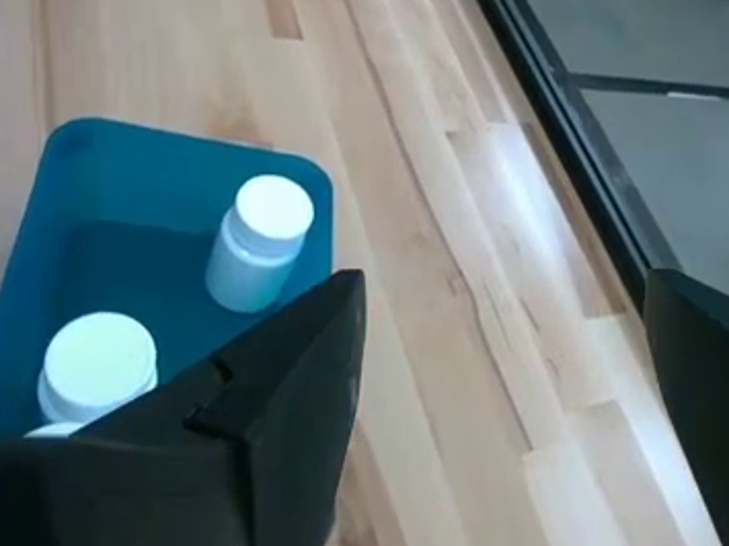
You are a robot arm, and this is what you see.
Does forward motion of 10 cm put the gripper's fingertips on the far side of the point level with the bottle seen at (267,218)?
nope
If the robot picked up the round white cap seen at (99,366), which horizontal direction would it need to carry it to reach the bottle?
right
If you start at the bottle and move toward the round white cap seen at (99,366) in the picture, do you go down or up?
down
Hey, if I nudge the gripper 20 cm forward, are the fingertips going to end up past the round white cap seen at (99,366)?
yep
